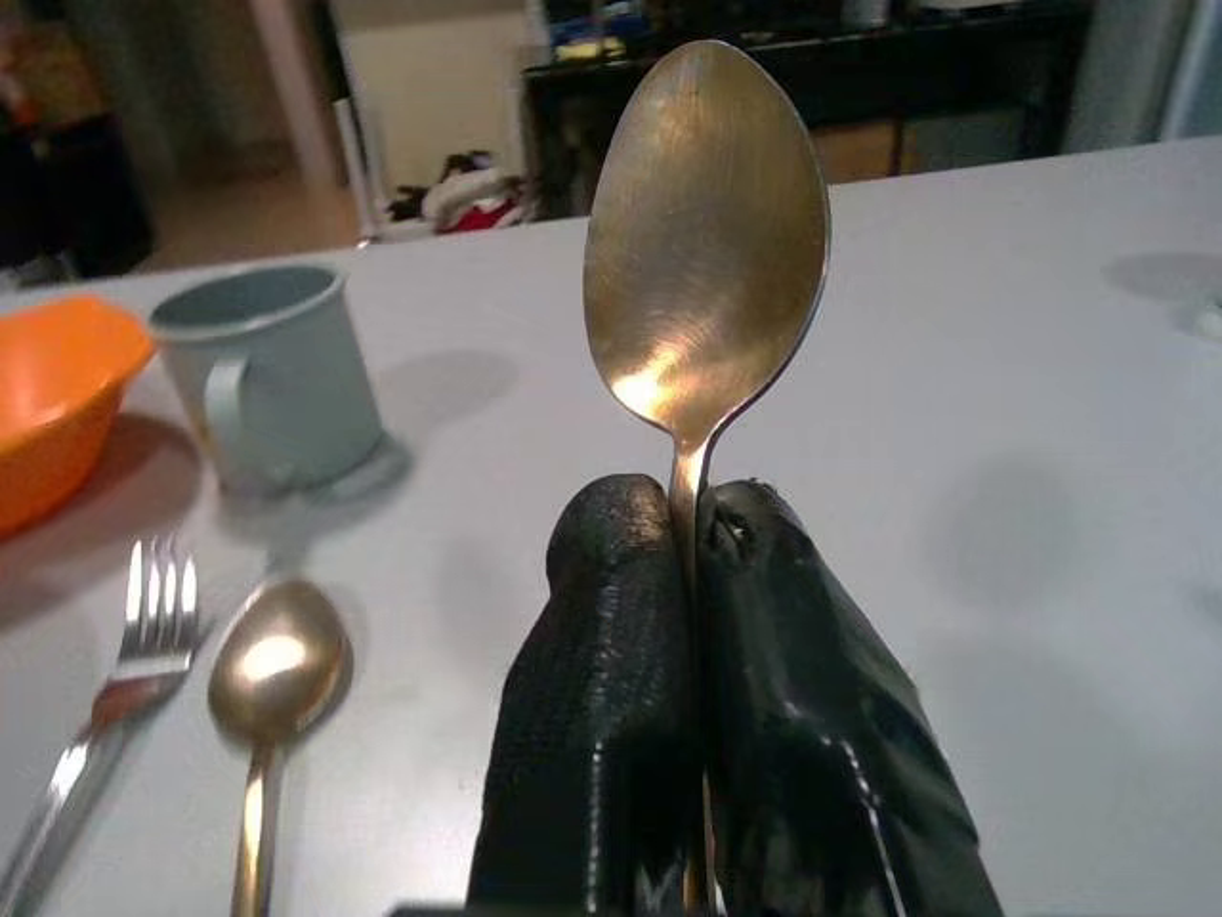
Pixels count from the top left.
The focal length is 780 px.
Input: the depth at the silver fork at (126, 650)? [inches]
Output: The silver fork at (126, 650) sits about 9.9 inches away.
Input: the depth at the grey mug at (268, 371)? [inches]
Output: The grey mug at (268, 371) sits about 11.8 inches away.
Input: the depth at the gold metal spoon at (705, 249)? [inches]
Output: The gold metal spoon at (705, 249) sits about 4.5 inches away.
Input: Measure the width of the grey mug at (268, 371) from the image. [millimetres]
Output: It's about 71 millimetres across.
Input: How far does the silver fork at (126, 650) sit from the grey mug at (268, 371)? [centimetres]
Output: 11.1 centimetres or so.
